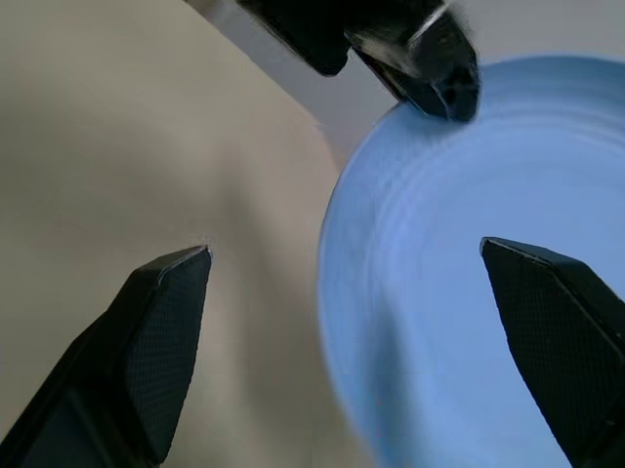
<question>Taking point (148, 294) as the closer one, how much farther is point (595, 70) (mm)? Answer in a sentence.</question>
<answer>From the camera, point (595, 70) is more distant than point (148, 294) by 81 mm.</answer>
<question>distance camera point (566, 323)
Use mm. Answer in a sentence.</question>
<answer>The distance between the camera and point (566, 323) comes out to 70 mm.</answer>
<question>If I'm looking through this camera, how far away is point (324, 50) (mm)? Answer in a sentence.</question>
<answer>The estimated depth of point (324, 50) from the camera is 143 mm.</answer>
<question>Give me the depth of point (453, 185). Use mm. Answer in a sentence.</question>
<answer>Point (453, 185) sits 159 mm from the camera.</answer>
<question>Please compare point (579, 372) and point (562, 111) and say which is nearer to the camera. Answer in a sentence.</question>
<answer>Of point (562, 111) and point (579, 372), the one nearer the lens is point (579, 372).</answer>
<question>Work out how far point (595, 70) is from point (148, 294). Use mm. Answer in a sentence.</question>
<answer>The Euclidean distance from point (595, 70) to point (148, 294) measures 179 mm.</answer>
